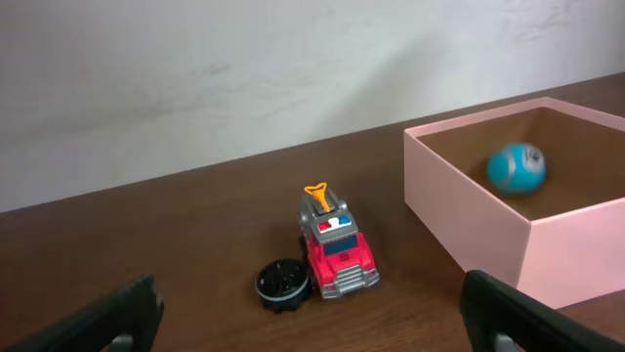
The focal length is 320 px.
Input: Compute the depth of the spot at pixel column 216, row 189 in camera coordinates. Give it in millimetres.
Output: 531 millimetres
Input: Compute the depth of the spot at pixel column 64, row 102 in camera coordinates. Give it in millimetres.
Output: 524 millimetres
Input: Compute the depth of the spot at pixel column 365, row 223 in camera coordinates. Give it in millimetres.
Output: 393 millimetres
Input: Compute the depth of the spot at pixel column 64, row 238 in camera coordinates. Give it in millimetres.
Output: 469 millimetres
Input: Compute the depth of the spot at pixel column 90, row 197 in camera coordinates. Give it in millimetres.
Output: 580 millimetres
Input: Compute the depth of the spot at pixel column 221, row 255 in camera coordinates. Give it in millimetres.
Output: 382 millimetres
